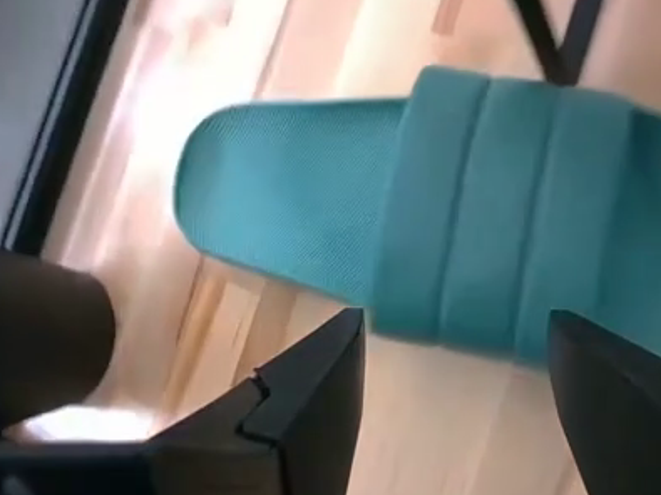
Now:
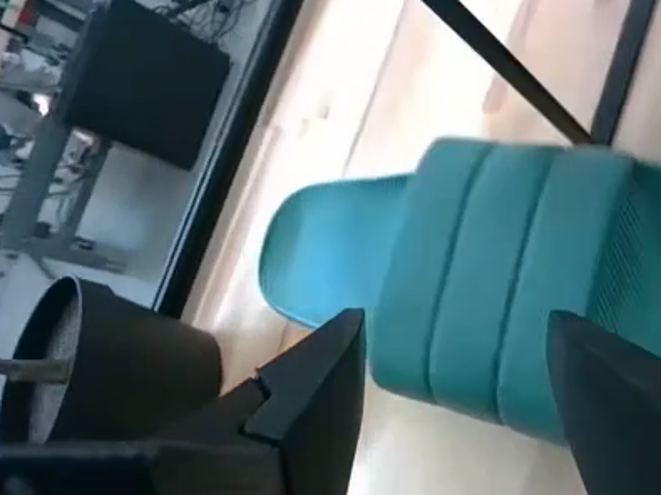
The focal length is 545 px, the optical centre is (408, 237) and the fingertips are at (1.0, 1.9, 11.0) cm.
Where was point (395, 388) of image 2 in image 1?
[391, 333]
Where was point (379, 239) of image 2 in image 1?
[329, 174]
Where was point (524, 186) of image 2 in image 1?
[531, 133]
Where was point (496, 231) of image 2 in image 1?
[504, 179]
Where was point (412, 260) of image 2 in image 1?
[412, 206]
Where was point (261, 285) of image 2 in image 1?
[178, 221]
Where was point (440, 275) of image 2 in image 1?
[448, 225]
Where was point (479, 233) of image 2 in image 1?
[486, 180]
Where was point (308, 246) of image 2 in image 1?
[233, 178]
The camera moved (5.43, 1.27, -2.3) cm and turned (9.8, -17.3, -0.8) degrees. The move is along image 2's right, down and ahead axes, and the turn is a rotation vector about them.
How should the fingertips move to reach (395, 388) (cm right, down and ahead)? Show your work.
Same point in image 1: (391, 333)
Lens distortion: small
Without the rotation = (391, 333) rotated by (-9.8, 17.3, 0.8) degrees = (561, 440)
Parallax in x = 561 - 395 = 166 px
Pixels from centre = 561 - 408 = 153 px
Depth = (focal length * move right - pixels from centre * move ahead) / parallax = (545 * 5.43 - 153 * (-2.3)) / 166 = (2959.35 - (-351.9)) / 166 = 3311.25 / 166 = 19.9 cm
Right of the camera = (x - centre x) * depth / focal length = (395 - 408) * 19.9 / 545 = -0.5 cm
Down from the camera = (y - centre y) * depth / focal length = (388 - 237) * 19.9 / 545 = 5.5 cm
From the fingertips = (right, down, depth) - fingertips = (-0.5, 5.5, 19.9) - (1.0, 1.9, 11.0) = (-1.5, 3.6, 8.9) cm
If I closed now, would that point be between the fingertips? no
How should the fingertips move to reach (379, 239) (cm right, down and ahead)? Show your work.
Same point in image 1: (329, 174)
Lens distortion: small
Without the rotation = (329, 174) rotated by (-9.8, 17.3, 0.8) degrees = (495, 268)
Parallax in x = 495 - 379 = 116 px
Pixels from centre = 495 - 408 = 87 px
Depth = (focal length * move right - pixels from centre * move ahead) / parallax = (545 * 5.43 - 87 * (-2.3)) / 116 = (2959.35 - (-200.1)) / 116 = 3159.45 / 116 = 27.2 cm
Right of the camera = (x - centre x) * depth / focal length = (379 - 408) * 27.2 / 545 = -1.4 cm
Down from the camera = (y - centre y) * depth / focal length = (239 - 237) * 27.2 / 545 = 0.1 cm
From the fingertips = (right, down, depth) - fingertips = (-1.4, 0.1, 27.2) - (1.0, 1.9, 11.0) = (-2.4, -1.8, 16.2) cm
If I closed now, would that point be between the fingertips? no
